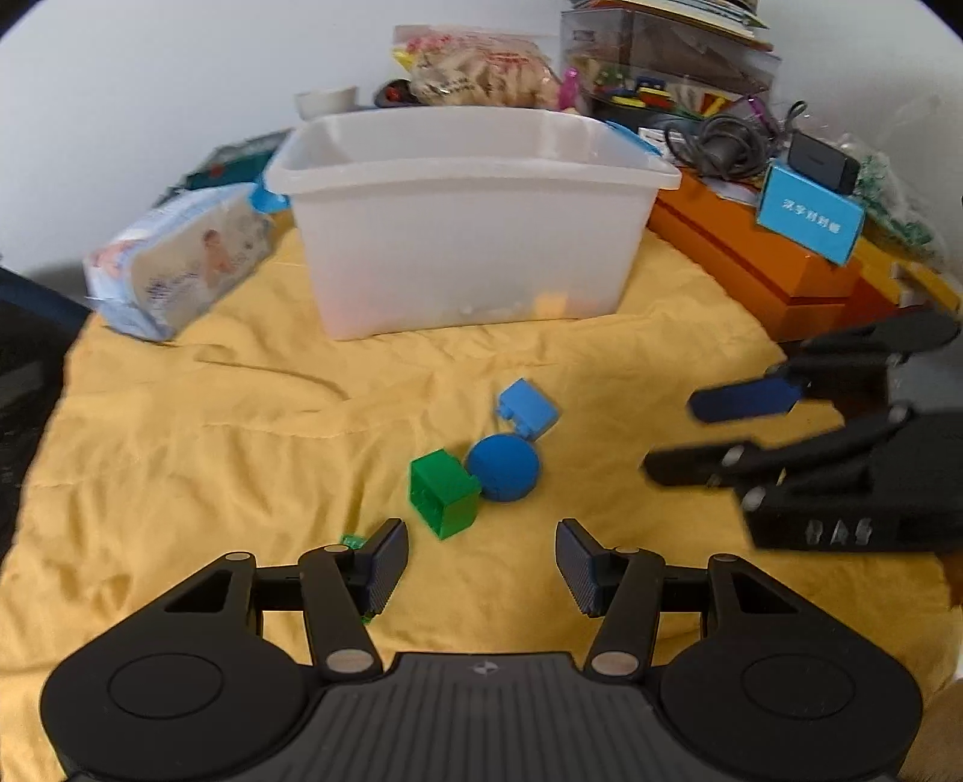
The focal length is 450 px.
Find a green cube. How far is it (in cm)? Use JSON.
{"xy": [445, 494], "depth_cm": 20.5}
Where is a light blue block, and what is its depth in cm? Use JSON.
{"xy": [527, 406], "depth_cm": 26.2}
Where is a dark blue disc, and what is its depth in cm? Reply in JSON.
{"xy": [503, 468], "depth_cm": 24.3}
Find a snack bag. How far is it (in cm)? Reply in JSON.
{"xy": [482, 70], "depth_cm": 48.4}
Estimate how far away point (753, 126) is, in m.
0.393
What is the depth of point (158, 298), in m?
0.286
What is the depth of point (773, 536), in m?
0.109
